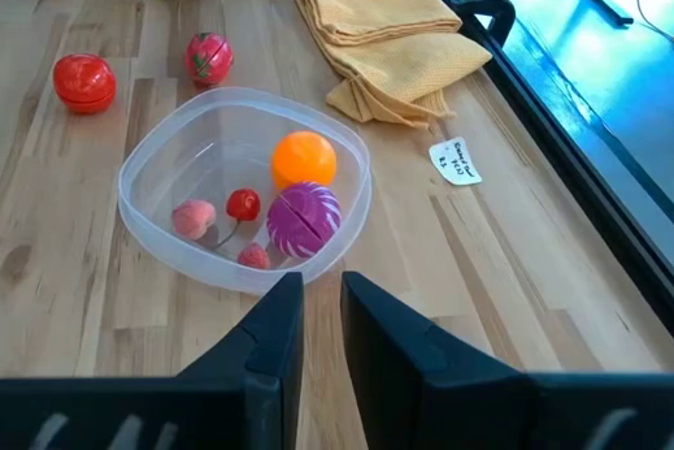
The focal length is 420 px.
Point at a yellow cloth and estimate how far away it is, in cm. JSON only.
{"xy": [385, 26], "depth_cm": 52.1}
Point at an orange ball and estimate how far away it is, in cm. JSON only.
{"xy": [303, 161], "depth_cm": 33.3}
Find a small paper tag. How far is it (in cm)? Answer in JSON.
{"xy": [448, 152], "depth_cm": 41.7}
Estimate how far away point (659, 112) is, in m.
2.345
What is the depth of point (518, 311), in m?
0.316
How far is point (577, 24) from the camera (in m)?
2.982
